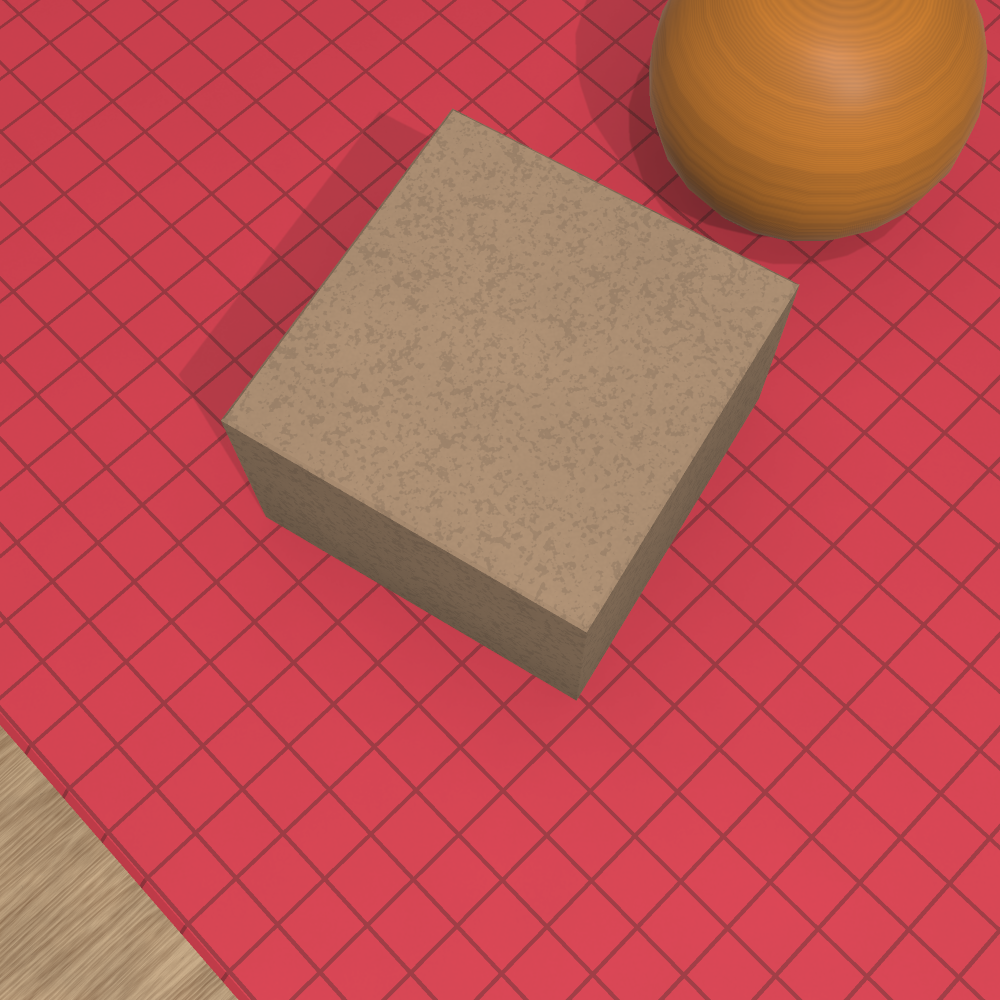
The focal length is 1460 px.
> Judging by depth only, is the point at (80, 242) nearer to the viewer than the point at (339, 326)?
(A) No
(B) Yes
(A)
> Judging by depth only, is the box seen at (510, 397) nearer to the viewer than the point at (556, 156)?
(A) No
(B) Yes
(B)
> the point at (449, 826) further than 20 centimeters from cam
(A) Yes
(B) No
(A)
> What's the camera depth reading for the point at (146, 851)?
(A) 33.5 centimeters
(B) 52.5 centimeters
(A)
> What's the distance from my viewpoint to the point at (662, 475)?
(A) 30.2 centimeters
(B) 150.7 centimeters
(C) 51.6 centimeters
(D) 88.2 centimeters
(A)
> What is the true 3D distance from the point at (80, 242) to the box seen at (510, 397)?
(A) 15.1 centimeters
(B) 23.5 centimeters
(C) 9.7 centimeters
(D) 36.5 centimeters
(A)
